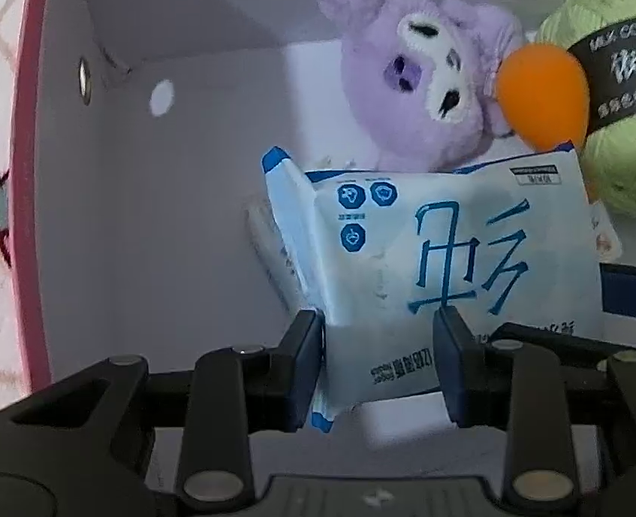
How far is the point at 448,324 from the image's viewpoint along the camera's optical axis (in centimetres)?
13.0

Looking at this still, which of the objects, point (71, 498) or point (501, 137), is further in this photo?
point (501, 137)

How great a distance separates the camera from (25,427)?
71 mm

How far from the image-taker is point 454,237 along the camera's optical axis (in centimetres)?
15.9

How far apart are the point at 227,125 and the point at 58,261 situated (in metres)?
0.123

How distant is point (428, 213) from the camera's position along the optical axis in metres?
0.157

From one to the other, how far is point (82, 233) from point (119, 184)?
0.198 feet

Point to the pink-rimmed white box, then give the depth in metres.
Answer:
(34,90), 0.125 metres

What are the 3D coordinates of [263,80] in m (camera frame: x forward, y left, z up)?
(0.244, 0.025, 0.080)

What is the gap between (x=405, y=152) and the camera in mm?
219

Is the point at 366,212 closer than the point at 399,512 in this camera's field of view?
No

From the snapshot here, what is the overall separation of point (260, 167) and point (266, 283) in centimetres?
5.0

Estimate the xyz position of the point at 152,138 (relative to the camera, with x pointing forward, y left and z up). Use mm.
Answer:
(230, 72, 50)

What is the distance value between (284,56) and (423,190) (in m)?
0.125

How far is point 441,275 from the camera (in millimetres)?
157

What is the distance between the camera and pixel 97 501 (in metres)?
0.059

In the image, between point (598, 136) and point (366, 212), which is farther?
point (598, 136)

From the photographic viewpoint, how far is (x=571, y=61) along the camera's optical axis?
20.3 cm
